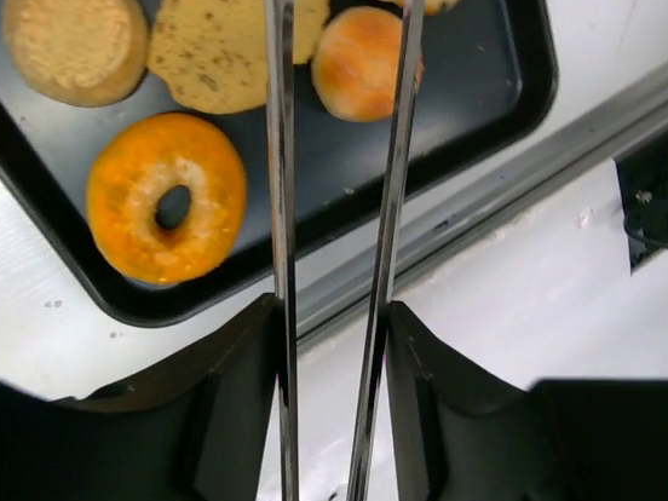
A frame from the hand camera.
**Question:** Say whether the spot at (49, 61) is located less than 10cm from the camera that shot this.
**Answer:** no

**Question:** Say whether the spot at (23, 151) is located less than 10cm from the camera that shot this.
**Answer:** no

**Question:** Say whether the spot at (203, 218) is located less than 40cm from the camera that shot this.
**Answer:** yes

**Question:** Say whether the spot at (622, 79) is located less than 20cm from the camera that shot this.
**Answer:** no

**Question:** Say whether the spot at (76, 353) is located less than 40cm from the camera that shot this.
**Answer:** yes

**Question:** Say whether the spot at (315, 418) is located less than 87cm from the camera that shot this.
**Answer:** yes

